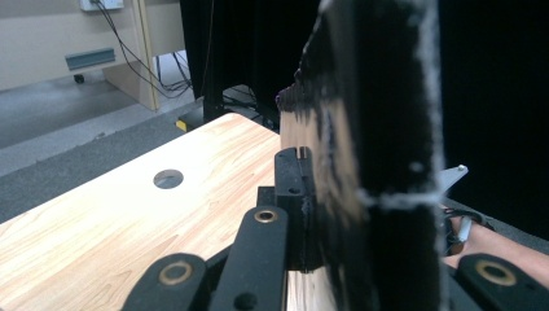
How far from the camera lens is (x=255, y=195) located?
478 mm

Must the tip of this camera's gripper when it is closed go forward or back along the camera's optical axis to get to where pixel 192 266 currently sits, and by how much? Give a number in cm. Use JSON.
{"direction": "back", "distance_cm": 5.1}

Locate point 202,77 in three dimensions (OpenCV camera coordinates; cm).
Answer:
(-38.1, -41.6, 149.9)

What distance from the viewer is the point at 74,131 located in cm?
144.7

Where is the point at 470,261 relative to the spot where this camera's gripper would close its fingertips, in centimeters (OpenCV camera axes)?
(3.3, 1.7, -5.1)

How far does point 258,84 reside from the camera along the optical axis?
1637mm

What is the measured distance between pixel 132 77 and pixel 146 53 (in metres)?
0.24

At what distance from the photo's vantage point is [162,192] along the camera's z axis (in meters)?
0.46

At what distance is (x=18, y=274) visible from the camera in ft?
1.09

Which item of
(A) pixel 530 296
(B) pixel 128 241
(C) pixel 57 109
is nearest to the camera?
(A) pixel 530 296

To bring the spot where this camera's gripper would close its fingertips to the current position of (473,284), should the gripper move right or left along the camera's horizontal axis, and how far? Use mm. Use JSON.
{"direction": "right", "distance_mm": 30}

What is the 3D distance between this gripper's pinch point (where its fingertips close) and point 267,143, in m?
0.48

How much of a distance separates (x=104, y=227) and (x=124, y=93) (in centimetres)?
164.8

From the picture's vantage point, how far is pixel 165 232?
40.1cm

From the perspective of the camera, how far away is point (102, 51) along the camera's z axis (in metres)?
1.32

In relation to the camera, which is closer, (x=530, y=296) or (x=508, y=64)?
(x=530, y=296)

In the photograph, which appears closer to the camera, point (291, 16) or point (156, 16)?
point (291, 16)

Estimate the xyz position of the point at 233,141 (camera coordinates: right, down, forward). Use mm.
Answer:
(-84, -27, 586)

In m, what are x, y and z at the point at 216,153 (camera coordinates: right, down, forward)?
(-0.111, -0.003, 0.550)

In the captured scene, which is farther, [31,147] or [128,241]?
[31,147]

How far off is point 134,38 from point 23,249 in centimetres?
131.9

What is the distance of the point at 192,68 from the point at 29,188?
0.88m

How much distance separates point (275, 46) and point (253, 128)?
964 mm

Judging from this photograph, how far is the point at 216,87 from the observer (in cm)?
152.2

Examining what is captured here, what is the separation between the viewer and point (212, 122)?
631 millimetres

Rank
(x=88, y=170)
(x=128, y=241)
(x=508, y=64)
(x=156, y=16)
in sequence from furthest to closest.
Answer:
(x=156, y=16) → (x=88, y=170) → (x=508, y=64) → (x=128, y=241)

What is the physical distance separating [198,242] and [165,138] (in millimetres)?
1230
